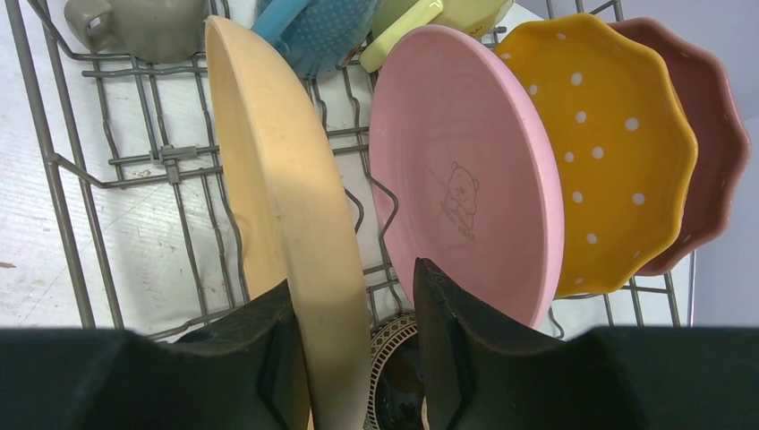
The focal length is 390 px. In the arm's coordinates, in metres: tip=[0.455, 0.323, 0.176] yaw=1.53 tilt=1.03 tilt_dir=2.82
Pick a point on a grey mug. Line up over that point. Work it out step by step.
Grey mug: at (134, 23)
Where the gripper would land: (283, 256)
Gap right in the image: about -0.099 m
Gap up in the image: about 0.137 m
Image right, in the arm's axes = (cos(yaw), sin(yaw)) = (cos(1.53), sin(1.53)) = (0.041, 0.999)
Image up, in the arm's axes = (-sin(yaw), cos(yaw)) = (-0.999, 0.041)
Move = gap right * image right + gap up * image up = -0.099 * (0.041, 0.999) + 0.137 * (-0.999, 0.041) = (-0.141, -0.093) m
New position = tip + move = (0.455, 0.323) + (-0.141, -0.093) = (0.314, 0.230) m
Distance to move = sqrt((-0.141)^2 + (-0.093)^2) = 0.169 m
Lined up to begin with (within 0.02 m)? 0.169 >= 0.02, so no
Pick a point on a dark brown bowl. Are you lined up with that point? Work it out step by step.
Dark brown bowl: at (393, 376)
Where the gripper would land: (283, 256)
Gap right in the image: about 0.071 m
Gap up in the image: about -0.085 m
Image right, in the arm's axes = (cos(yaw), sin(yaw)) = (cos(1.53), sin(1.53)) = (0.041, 0.999)
Image up, in the arm's axes = (-sin(yaw), cos(yaw)) = (-0.999, 0.041)
Move = gap right * image right + gap up * image up = 0.071 * (0.041, 0.999) + (-0.085) * (-0.999, 0.041) = (0.088, 0.067) m
New position = tip + move = (0.455, 0.323) + (0.088, 0.067) = (0.543, 0.390) m
Distance to move = sqrt(0.088^2 + 0.067^2) = 0.111 m
Lined up (within 0.02 m)? 0.111 >= 0.02, so no
